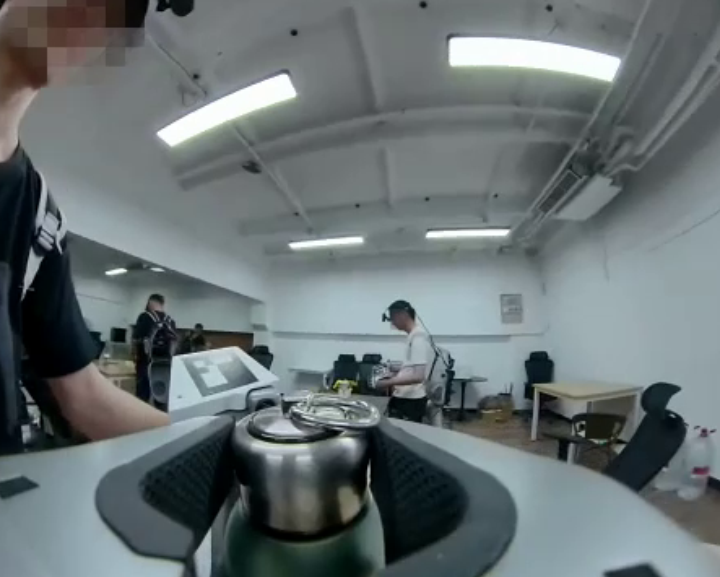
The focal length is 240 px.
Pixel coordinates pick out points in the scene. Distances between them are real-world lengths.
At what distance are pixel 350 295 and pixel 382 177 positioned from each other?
240.2 centimetres

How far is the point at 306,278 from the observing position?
5174mm

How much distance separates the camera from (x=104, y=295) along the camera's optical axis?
336.9cm

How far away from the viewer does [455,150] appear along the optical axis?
2743 millimetres

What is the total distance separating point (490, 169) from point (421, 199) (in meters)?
1.06

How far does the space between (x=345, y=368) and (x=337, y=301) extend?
1362mm

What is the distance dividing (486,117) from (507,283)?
309.9 centimetres

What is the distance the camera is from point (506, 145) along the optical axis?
101.70 inches

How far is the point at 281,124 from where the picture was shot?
2.35 metres

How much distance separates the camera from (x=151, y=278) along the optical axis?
4.37 m

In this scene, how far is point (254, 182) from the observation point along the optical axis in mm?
3147

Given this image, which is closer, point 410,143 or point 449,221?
point 410,143

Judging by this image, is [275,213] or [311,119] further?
[275,213]

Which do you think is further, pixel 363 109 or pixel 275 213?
pixel 275 213

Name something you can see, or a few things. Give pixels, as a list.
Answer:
- steel lid [299, 447]

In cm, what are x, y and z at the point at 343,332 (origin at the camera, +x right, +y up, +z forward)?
(-30.7, -86.9, 483.6)

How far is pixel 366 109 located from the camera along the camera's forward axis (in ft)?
7.47

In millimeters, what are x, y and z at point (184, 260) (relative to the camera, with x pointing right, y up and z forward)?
(-2667, 459, 3160)
